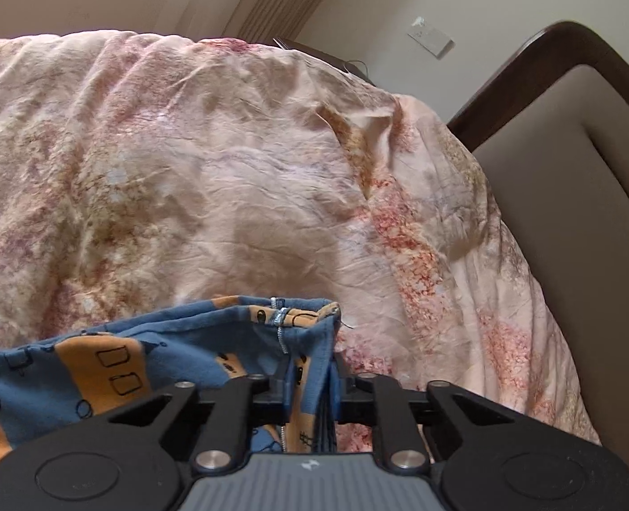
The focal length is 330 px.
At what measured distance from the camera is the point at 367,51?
110.1cm

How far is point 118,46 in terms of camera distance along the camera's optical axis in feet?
0.820

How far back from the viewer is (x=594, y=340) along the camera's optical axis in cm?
48.2

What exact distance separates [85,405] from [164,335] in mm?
59

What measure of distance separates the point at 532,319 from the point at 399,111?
1.416ft

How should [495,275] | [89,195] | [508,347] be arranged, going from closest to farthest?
[89,195], [508,347], [495,275]

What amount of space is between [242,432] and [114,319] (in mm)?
131

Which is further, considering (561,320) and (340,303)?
(561,320)

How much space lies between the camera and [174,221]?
8.08 inches

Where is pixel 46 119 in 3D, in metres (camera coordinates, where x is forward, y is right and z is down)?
(0.180, -0.206, -0.111)

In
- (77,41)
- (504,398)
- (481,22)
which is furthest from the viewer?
(481,22)

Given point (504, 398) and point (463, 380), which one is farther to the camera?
point (504, 398)

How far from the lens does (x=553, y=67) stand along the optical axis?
54.4cm

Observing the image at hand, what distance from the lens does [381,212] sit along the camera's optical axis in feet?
1.200

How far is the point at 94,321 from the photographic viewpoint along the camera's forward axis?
152mm

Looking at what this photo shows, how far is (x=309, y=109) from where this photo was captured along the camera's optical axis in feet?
1.130

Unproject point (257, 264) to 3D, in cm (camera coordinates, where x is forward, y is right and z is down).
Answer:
(22.0, -3.8, 0.6)

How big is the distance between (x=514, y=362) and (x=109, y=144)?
1.578 feet

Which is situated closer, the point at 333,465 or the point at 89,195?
the point at 333,465

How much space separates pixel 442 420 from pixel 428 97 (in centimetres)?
111.3

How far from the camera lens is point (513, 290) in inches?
18.20

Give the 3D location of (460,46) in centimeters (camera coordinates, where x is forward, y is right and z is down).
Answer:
(84.3, 46.6, -68.3)

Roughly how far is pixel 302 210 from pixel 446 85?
936 mm
